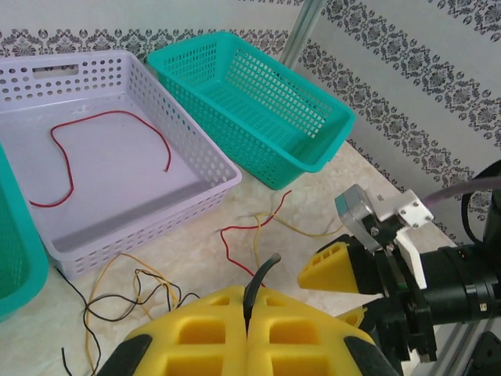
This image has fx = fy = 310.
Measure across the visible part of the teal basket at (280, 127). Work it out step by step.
Real span ≈ 35.3 cm
Opposite edges: (162, 49), (329, 160)
Apparent span = sqrt((329 - 162)^2 + (160 - 49)^2) = 201 px
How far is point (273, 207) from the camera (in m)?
0.54
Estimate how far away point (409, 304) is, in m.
0.22
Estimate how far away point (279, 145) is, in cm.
65.1
